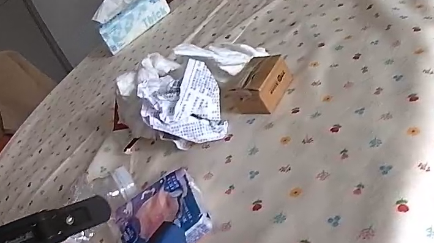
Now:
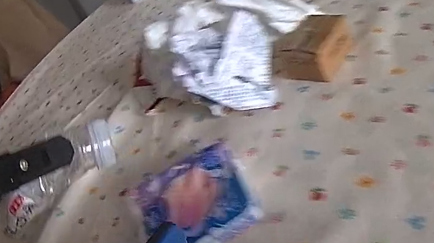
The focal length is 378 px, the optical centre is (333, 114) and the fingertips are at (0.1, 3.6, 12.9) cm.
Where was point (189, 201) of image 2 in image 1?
[155, 217]
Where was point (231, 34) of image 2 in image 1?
[186, 79]
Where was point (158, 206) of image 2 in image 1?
[132, 223]
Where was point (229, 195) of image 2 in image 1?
[185, 210]
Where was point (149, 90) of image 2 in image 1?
[126, 133]
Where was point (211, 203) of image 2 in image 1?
[173, 217]
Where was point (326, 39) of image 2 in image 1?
[267, 77]
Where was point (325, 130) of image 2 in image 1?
[266, 154]
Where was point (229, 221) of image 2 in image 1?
[187, 231]
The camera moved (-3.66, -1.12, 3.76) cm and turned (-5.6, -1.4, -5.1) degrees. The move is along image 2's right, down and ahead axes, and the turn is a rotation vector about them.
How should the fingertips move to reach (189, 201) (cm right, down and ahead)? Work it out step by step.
Same point in image 1: (155, 217)
Lens distortion: too large to triangulate
Depth by eye ≈ 18.3 cm
Right of the camera ≈ -7.5 cm
Down from the camera ≈ 4.5 cm
From the fingertips = (right, down, depth) - fingertips = (-7.5, 4.5, 18.3) - (0.1, 3.6, 12.9) = (-7.6, 0.9, 5.4) cm
Would the fingertips close on that exact spot? no
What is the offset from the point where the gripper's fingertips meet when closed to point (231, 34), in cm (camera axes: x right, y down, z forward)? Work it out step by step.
Same point in image 1: (186, 79)
Lens distortion: too large to triangulate
Depth by eye ≈ 22.7 cm
Right of the camera ≈ -6.4 cm
Down from the camera ≈ -5.1 cm
From the fingertips = (right, down, depth) - fingertips = (-6.4, -5.1, 22.7) - (0.1, 3.6, 12.9) = (-6.5, -8.7, 9.8) cm
Would the fingertips close on that exact spot? no
